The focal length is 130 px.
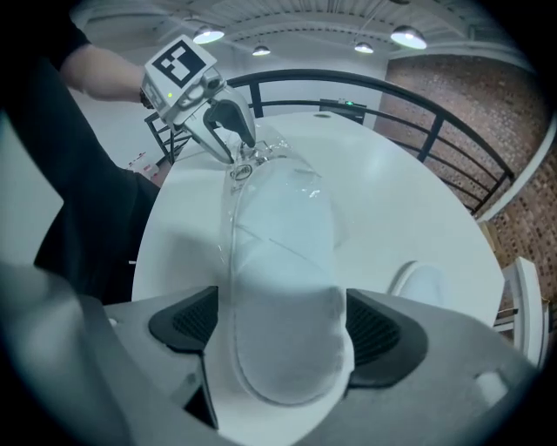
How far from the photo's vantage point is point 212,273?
12.2cm

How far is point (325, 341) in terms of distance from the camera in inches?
3.13

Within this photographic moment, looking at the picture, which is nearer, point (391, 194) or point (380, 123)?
point (391, 194)

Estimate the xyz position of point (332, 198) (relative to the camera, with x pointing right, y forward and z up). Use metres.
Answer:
(0.069, 0.165, 0.034)

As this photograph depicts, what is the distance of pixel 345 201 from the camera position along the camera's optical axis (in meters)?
0.16

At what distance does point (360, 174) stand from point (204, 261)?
0.26m

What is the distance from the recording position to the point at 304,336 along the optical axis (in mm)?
80

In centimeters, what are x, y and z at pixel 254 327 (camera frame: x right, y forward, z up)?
(-2.1, 9.4, -8.7)

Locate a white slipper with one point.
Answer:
(283, 261)

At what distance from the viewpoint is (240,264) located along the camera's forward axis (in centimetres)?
11.5

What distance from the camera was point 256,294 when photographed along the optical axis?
109mm

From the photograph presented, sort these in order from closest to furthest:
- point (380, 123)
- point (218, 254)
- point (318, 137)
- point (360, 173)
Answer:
1. point (218, 254)
2. point (360, 173)
3. point (318, 137)
4. point (380, 123)

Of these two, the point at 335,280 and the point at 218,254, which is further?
the point at 218,254

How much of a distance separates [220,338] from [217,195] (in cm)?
18.2

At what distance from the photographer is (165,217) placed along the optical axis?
172mm

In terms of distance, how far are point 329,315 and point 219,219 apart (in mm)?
163

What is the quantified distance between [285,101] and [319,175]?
3.232 ft

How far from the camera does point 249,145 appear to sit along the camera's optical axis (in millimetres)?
216
